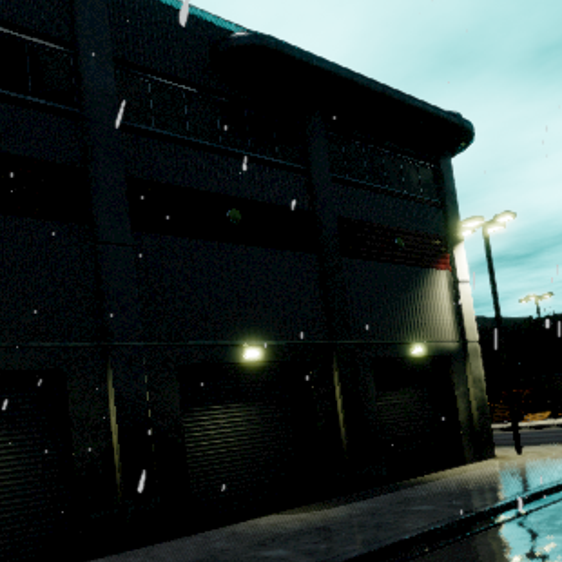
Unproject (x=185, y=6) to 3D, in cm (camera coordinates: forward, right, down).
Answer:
(138, -22, -59)

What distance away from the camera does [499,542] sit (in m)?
11.1

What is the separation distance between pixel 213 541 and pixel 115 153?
9.95m

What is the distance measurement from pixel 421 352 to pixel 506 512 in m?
9.25

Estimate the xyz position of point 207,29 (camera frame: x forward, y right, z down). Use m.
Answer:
(19.00, -2.35, -7.44)

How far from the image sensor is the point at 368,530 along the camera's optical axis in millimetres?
12208

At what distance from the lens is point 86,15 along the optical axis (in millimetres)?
15783

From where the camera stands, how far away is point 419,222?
24505mm

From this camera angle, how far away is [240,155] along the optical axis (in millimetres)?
18575

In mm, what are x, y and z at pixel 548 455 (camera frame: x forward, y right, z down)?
(22689, 10325, 6902)

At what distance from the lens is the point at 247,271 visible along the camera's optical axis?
57.6ft

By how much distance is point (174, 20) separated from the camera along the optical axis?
18154 mm

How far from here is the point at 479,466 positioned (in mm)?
21510

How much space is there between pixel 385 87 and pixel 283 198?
6224mm

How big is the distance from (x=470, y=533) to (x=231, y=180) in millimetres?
11695

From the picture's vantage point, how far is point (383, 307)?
2159 centimetres
